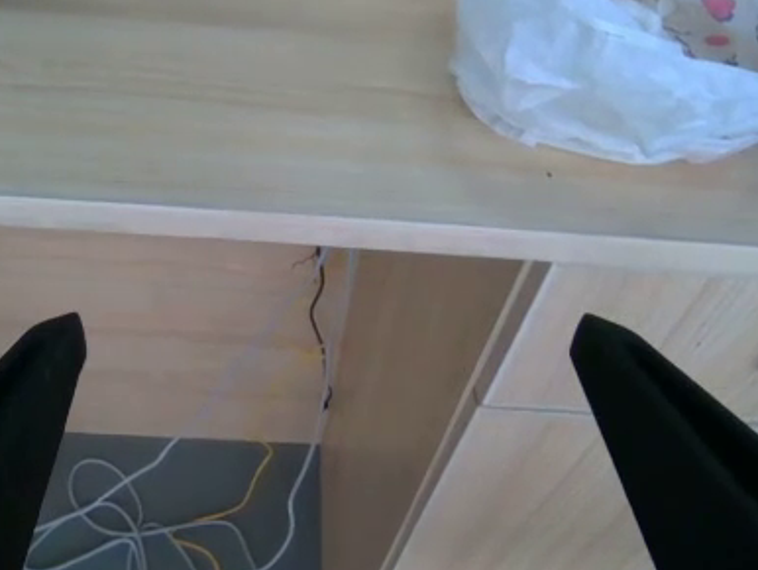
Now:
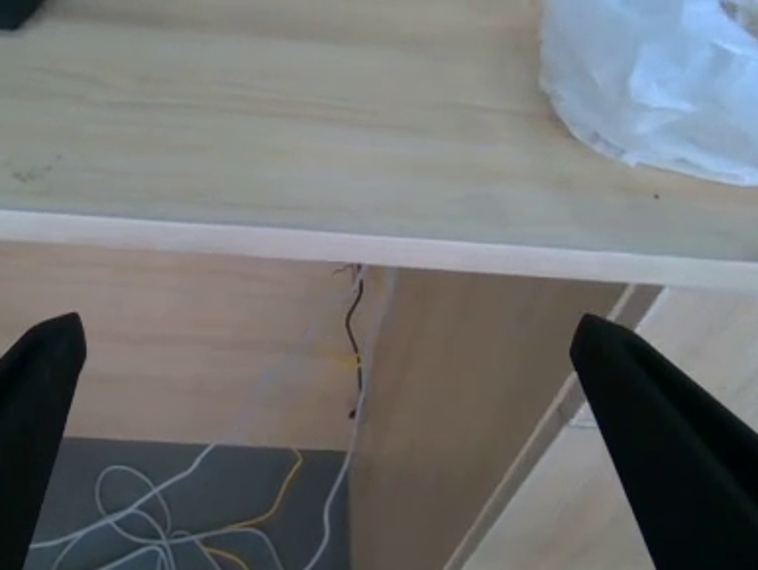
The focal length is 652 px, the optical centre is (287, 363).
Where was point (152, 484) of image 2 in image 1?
[123, 477]
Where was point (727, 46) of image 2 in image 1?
[598, 22]
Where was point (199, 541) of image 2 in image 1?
[170, 533]
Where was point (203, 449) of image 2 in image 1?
[169, 441]
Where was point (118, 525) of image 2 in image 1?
[89, 518]
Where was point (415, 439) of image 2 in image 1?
[368, 428]
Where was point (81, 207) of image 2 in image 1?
out of view
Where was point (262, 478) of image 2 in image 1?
[232, 471]
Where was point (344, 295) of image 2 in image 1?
[306, 285]
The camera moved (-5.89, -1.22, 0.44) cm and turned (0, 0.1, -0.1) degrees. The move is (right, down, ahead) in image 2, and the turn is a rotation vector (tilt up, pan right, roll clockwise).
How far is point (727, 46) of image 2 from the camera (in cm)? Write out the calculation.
Match in image 1: (598, 22)
Lens distortion: small
With the camera's turn undone = (598, 22) rotated by (0, -0.1, 0.1) degrees = (597, 23)
Disparity in x = 597 − 727 = -130 px
Pixels from centre = 597 − 287 = 310 px
Depth = (focal length × move right − pixels from centre × move ahead) ÷ disparity = (652 × (-5.89) − 310 × 0.44) ÷ (-130) = (-3840.28 − 136.4) ÷ (-130) = -3976.68 ÷ (-130) = 30.6 cm
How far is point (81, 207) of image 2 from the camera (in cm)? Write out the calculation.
Match in image 1: out of view, so can't triangulate
Estimated depth ≈ 30.6 cm
